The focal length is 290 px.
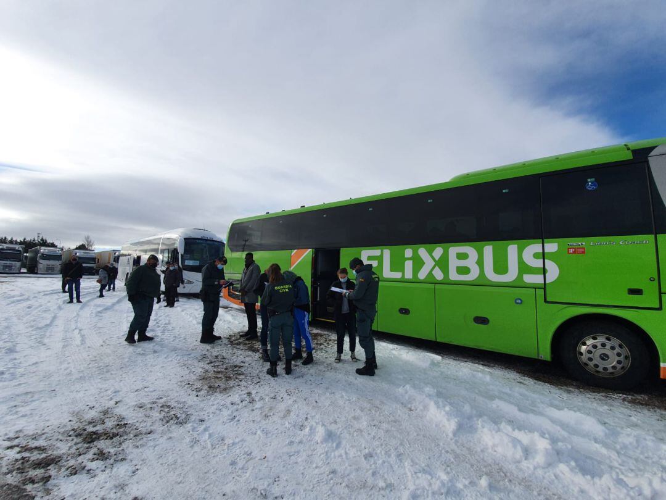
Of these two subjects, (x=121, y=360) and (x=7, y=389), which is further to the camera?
(x=121, y=360)

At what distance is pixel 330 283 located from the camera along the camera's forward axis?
8695mm

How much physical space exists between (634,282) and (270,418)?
531 centimetres

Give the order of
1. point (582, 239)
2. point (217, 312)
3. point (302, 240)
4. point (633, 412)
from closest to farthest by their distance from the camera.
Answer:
point (633, 412) → point (582, 239) → point (217, 312) → point (302, 240)

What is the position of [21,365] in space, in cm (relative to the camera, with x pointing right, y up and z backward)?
(-513, -189, -484)

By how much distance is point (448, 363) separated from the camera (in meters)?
5.49

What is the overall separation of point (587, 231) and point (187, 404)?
248 inches

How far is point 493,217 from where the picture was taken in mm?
5492

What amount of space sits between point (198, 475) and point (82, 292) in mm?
19882

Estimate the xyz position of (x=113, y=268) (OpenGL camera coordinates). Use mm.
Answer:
(-13400, -1146, -17906)

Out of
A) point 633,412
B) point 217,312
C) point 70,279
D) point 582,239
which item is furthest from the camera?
point 70,279

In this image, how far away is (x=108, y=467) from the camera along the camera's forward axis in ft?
8.41

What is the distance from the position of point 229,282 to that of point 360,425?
5166 mm

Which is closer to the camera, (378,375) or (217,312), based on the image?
(378,375)

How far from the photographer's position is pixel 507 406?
148 inches

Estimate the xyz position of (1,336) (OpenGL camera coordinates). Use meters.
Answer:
(-7.14, -1.87, -6.33)

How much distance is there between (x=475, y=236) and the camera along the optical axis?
5637mm

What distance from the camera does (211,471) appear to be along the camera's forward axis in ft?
8.36

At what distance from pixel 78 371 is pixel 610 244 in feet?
27.8

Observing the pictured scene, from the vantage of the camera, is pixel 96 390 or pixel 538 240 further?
pixel 538 240

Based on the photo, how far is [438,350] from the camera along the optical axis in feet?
21.3

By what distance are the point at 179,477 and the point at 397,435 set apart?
2101 mm

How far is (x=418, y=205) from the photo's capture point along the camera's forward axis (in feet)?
21.5
